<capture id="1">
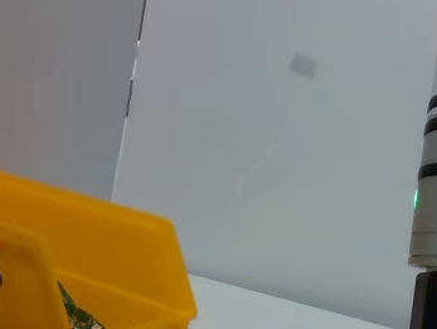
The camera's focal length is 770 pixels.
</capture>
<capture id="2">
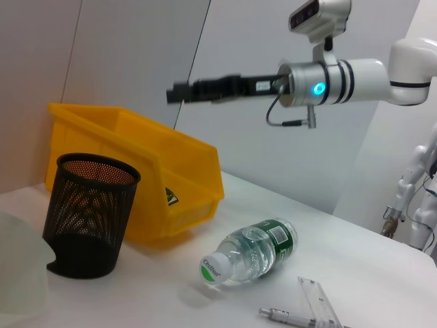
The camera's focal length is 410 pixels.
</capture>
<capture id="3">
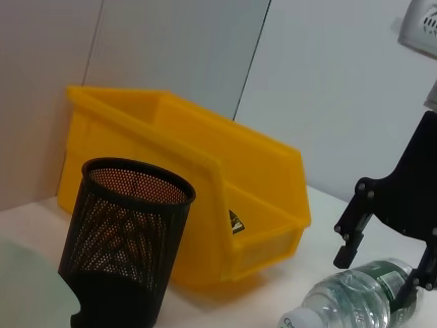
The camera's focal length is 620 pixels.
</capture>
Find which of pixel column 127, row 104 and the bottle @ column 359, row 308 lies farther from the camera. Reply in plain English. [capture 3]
That's pixel column 127, row 104.
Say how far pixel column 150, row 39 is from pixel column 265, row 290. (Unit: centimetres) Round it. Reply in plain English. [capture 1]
Just about 32cm.
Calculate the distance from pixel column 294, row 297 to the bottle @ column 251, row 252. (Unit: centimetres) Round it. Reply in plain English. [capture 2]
About 8cm, straight-line.
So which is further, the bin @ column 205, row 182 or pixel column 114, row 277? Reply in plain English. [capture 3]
I think the bin @ column 205, row 182.
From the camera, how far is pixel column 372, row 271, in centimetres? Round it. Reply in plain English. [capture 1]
Around 84cm.
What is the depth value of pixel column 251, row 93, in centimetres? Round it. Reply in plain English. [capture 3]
Its depth is about 96cm.
